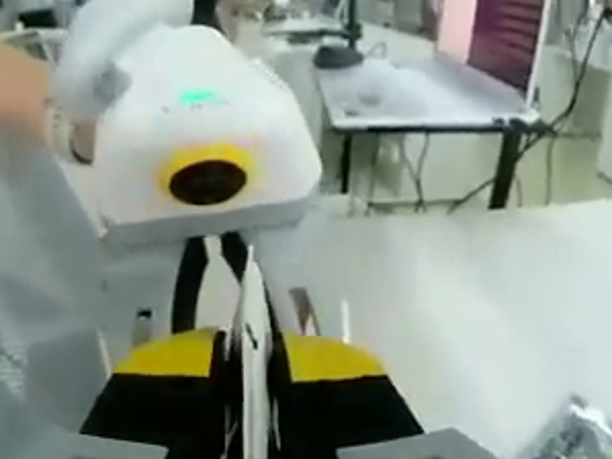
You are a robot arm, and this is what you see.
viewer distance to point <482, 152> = 2.133 meters.
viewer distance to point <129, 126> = 0.103 meters.
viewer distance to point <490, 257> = 0.448 meters.
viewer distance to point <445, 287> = 0.403 meters.
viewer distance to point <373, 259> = 0.445 meters.
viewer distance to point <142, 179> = 0.114 meters.
